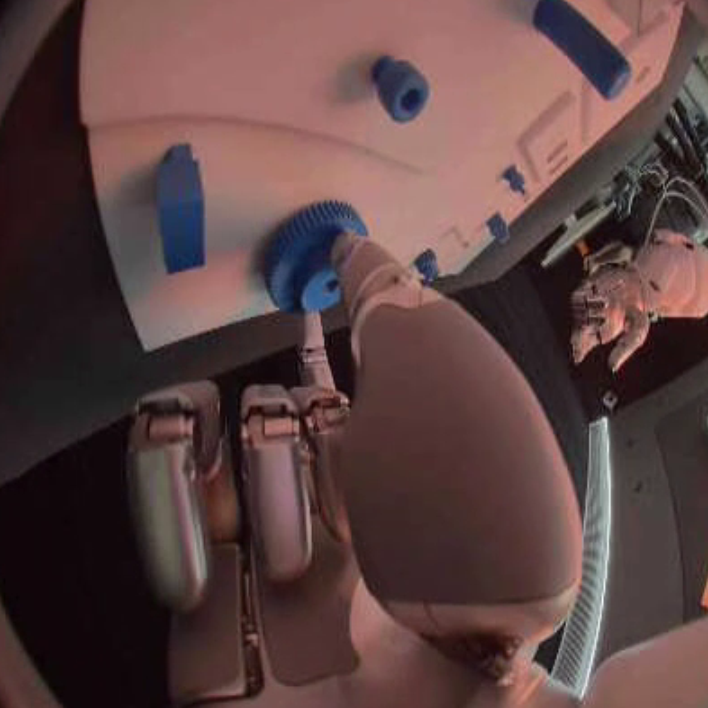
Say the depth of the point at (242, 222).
91 millimeters.
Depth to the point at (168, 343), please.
126 millimeters.
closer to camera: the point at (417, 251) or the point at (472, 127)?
The point at (472, 127).
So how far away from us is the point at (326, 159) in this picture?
85 millimeters.
